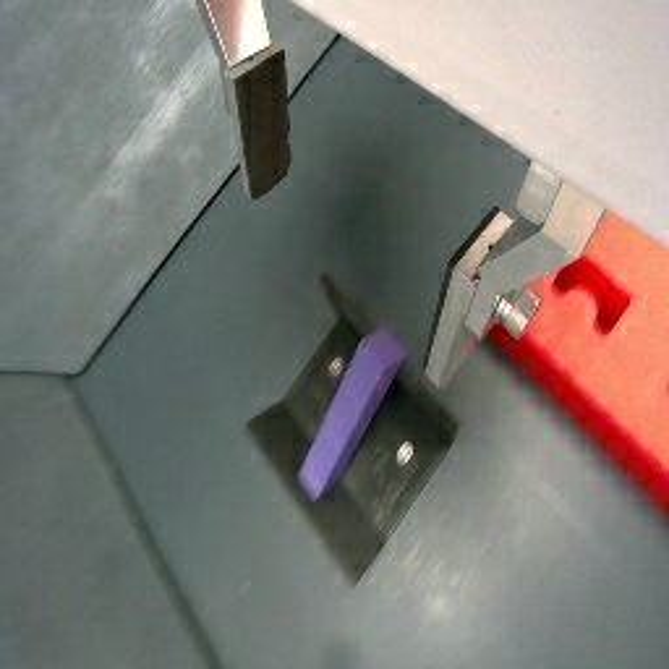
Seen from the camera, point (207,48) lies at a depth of 382 mm.
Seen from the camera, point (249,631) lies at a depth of 320 mm.
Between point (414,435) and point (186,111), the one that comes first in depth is point (414,435).
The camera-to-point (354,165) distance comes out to 386 mm.
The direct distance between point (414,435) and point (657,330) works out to 164 mm.
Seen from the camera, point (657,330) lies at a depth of 251 mm.
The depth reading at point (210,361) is 379 mm.
